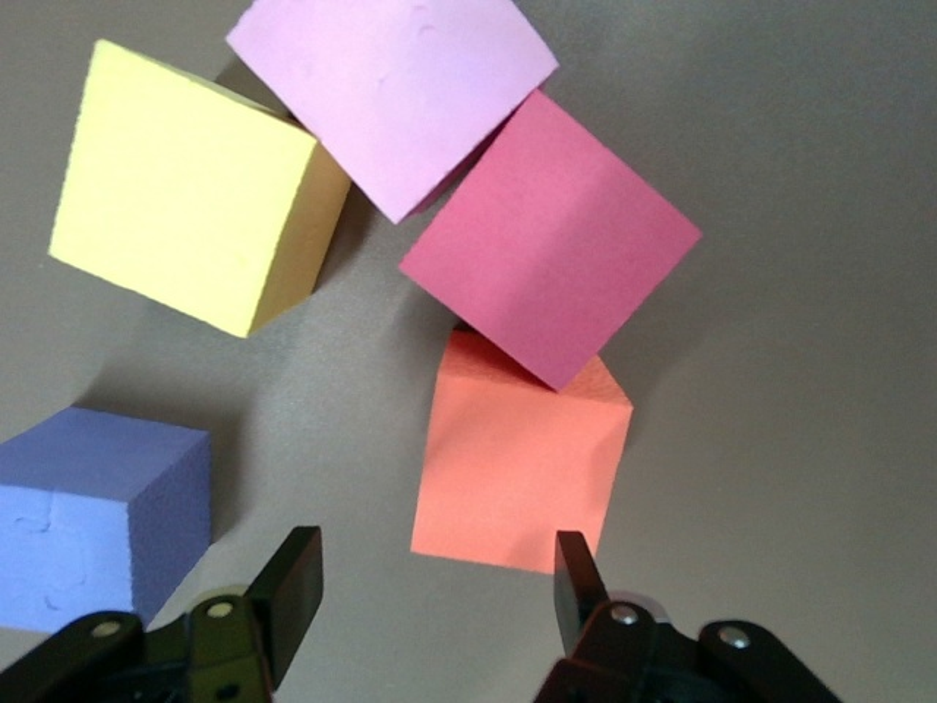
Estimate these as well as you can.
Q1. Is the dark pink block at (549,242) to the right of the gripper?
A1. yes

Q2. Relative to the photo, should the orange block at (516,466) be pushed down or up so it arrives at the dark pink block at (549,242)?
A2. up

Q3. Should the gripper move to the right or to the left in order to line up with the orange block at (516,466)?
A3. right

